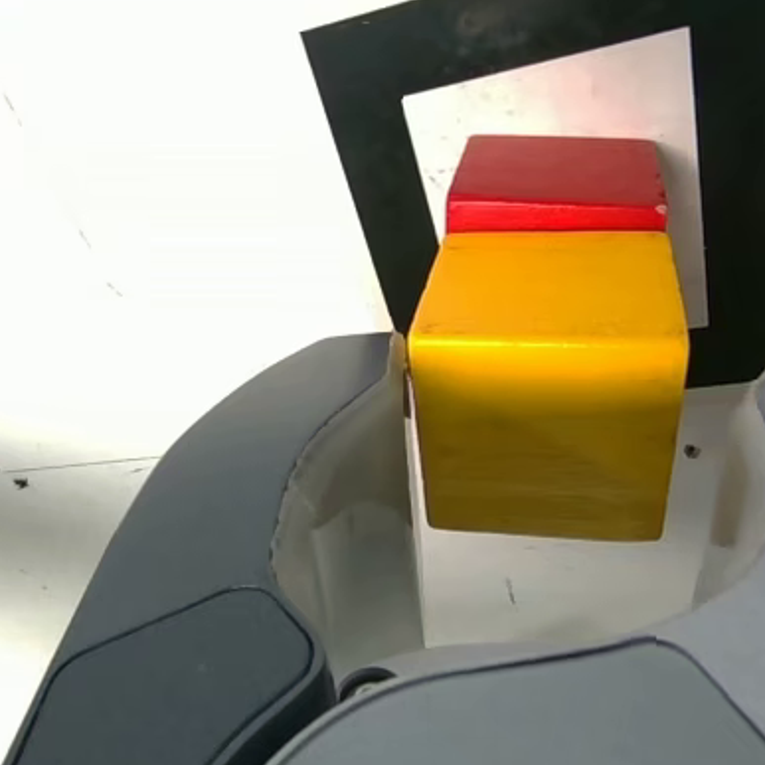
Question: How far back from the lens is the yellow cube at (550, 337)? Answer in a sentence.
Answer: The yellow cube at (550, 337) is at a depth of 0.112 metres.

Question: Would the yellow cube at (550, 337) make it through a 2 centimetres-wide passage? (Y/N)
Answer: N

